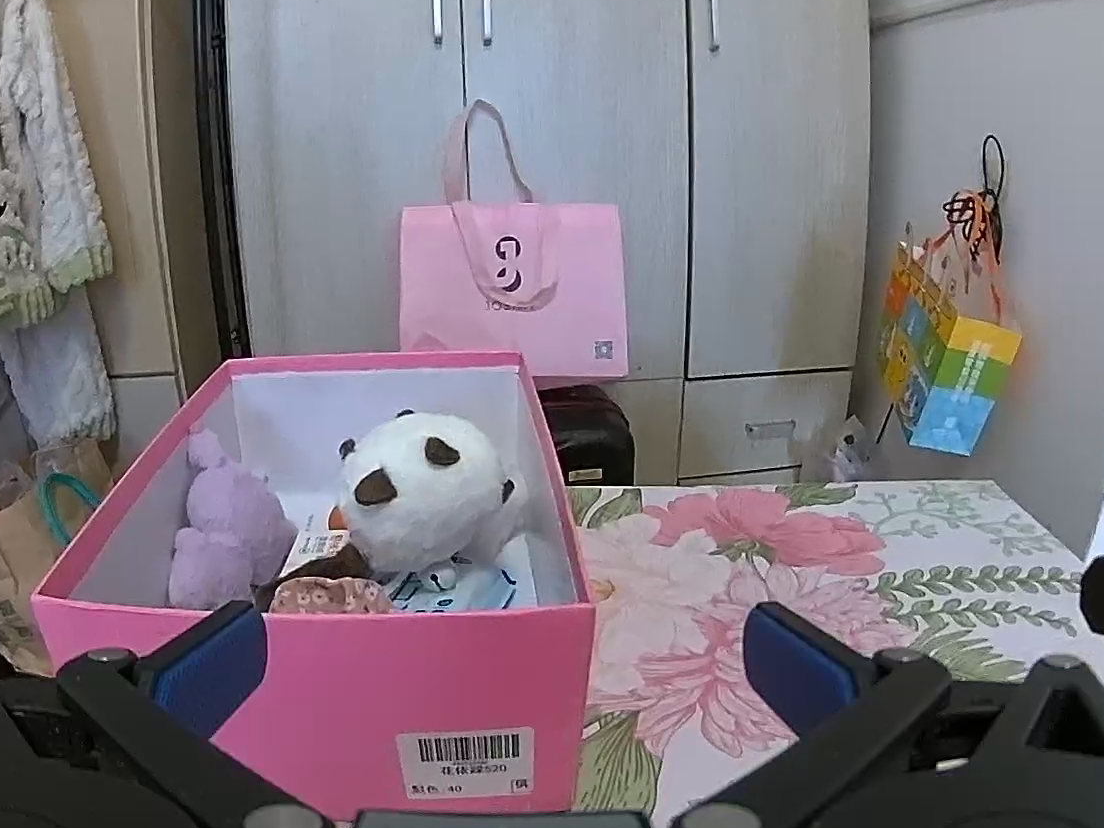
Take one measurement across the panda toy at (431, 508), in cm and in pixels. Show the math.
Real size ≈ 7.6 cm
Edges: (429, 569), (435, 413)
Size in pixels = √((435 − 429)² + (569 − 413)²) = 156 px
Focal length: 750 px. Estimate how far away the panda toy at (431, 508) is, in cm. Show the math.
Distance = focal length × real size / size in pixels = 750 × 7.6 / 156 = 36.5 cm
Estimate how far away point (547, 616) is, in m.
0.23
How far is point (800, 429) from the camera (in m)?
1.31
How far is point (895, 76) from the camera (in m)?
1.05
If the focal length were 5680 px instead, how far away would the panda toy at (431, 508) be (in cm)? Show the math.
Distance = focal length × real size / size in pixels = 5680 × 7.6 / 156 = 276.7 cm
